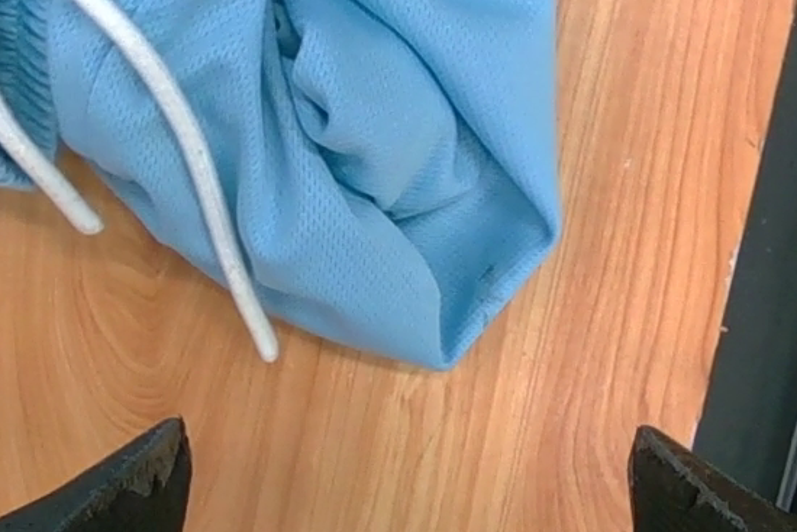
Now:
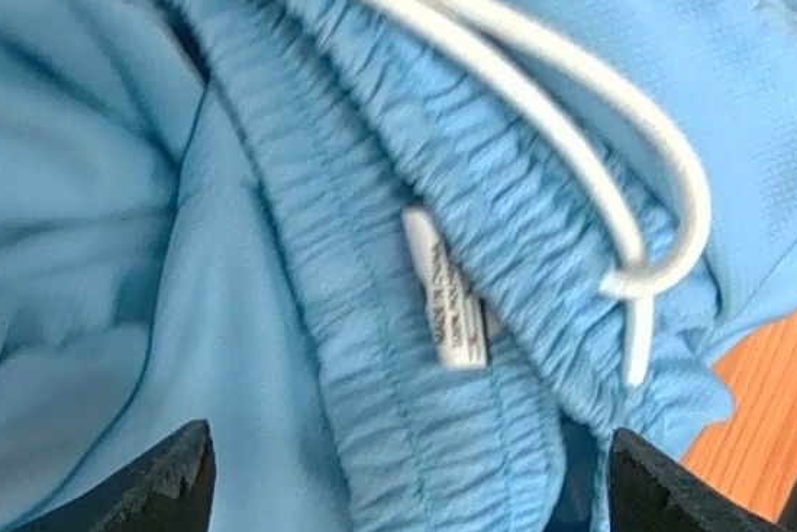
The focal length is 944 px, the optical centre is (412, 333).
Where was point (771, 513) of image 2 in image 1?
[756, 129]
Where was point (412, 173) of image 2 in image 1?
out of view
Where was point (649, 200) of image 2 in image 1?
out of view
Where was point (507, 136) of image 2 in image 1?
out of view
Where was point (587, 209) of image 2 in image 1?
out of view
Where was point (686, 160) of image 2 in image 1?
out of view
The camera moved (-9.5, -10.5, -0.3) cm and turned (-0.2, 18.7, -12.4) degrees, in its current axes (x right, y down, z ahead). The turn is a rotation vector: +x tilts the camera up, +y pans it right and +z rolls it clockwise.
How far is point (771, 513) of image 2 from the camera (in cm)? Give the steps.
In image 1: (756, 129)
Lens distortion: small
With the camera's turn undone = (756, 129) rotated by (0.2, -18.7, 12.4) degrees = (469, 181)
Parallax in y = 181 - 513 = -332 px
Pixels from centre = 181 - 333 = -152 px
Depth = (focal length * move down - pixels from centre * move ahead) / parallax = (944 * (-10.5) - (-152) * (-0.3)) / (-332) = (-9912 - 45.6) / (-332) = -9957.6 / (-332) = 30.0 cm
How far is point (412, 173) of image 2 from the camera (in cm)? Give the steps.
In image 1: out of view, so can't triangulate
Depth by eye ≈ 17.4 cm
